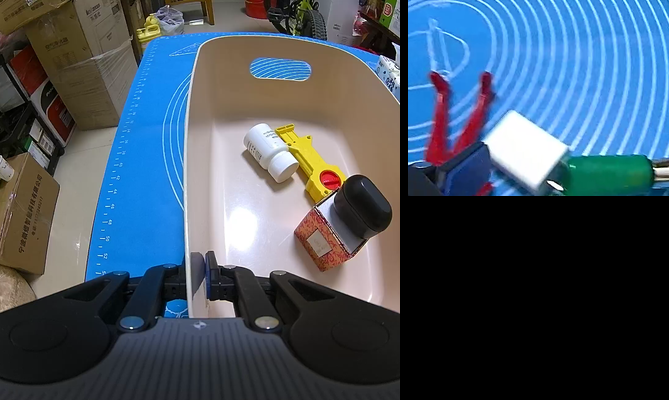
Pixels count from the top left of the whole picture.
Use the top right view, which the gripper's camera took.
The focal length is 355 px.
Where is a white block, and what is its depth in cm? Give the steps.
Location: (526, 154)
Opposite edges: (507, 176), (540, 127)
Apparent size = sqrt((540 - 507)^2 + (176 - 127)^2) = 59 px
Physical size: about 3.7 cm
Distance = focal length * physical size / apparent size = 355 * 3.7 / 59 = 22.3 cm
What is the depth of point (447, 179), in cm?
9.3
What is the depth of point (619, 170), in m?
0.188
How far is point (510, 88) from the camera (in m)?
0.261
